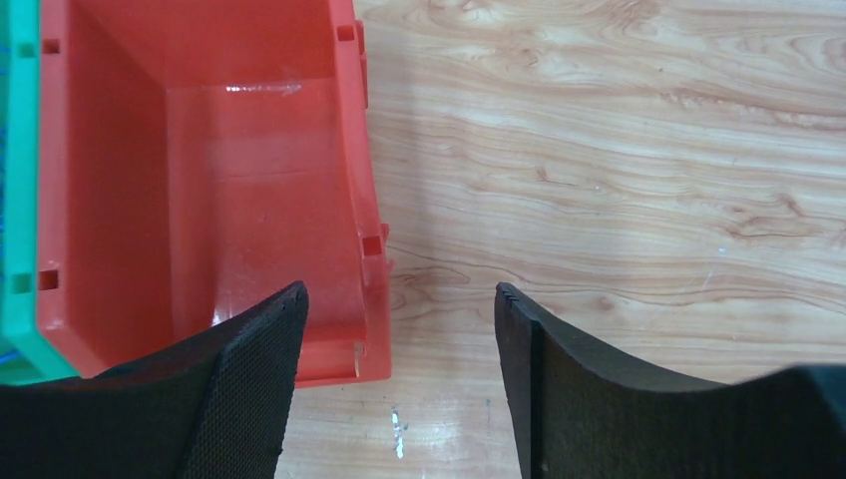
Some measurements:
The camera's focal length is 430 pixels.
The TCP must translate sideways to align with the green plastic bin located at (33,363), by 13.8 cm left.
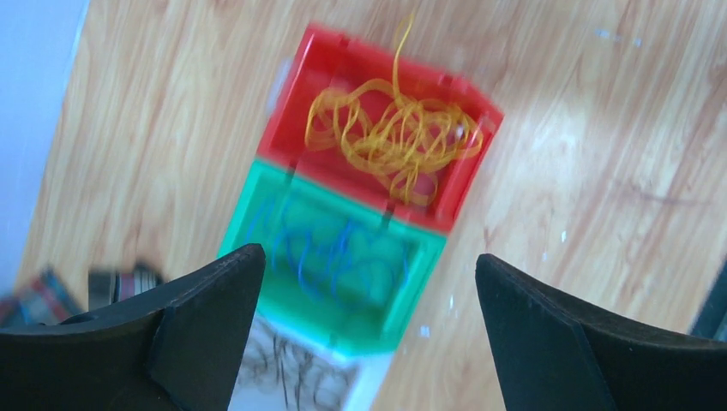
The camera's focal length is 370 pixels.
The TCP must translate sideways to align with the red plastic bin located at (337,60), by 3.2 cm left.
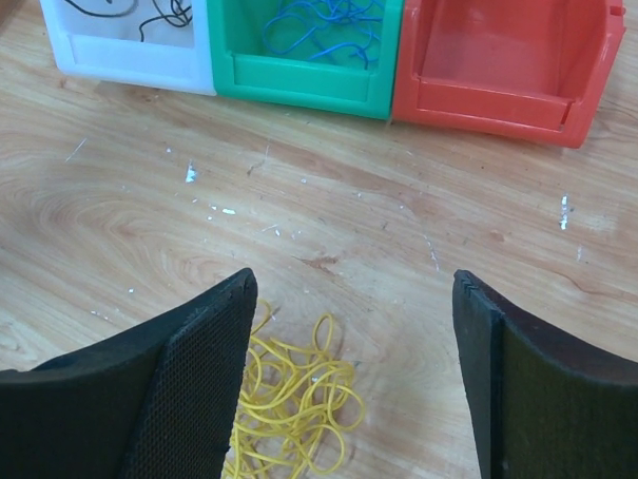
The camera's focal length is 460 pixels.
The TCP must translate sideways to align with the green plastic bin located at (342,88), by 1.5 cm left.
